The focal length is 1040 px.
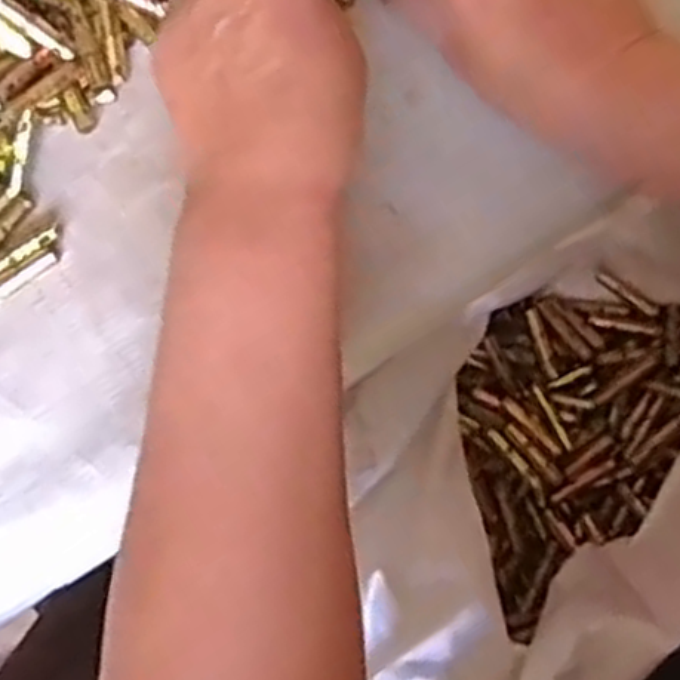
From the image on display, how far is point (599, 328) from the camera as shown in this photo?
602 mm

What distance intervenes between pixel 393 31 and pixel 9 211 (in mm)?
193

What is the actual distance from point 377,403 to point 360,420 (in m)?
0.013

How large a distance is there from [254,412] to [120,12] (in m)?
0.225

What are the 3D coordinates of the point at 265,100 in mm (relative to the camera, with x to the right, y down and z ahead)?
(-26, -85, 363)

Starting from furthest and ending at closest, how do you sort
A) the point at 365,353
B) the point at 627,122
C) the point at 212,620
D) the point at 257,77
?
1. the point at 365,353
2. the point at 627,122
3. the point at 257,77
4. the point at 212,620

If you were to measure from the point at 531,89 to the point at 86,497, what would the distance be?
25.2 centimetres

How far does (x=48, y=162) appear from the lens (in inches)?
18.90

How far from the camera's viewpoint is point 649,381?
1.941ft

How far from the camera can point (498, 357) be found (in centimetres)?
60.0

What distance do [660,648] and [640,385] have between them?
16.4cm

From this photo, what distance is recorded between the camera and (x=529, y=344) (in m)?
0.600

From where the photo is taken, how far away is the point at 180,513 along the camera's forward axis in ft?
1.138

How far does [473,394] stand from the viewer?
60.5 centimetres

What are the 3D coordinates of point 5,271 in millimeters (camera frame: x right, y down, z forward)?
(-148, -31, 470)

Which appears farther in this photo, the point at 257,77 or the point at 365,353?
the point at 365,353

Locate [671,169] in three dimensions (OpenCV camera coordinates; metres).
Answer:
(0.132, -0.068, 0.407)

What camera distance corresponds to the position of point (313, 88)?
1.207 ft

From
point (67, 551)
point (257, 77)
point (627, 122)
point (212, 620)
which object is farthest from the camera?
point (67, 551)

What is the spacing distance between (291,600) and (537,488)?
0.929 ft

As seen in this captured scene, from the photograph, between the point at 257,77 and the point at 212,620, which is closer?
the point at 212,620

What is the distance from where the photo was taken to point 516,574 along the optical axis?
1.971 ft

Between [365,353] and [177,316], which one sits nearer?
[177,316]
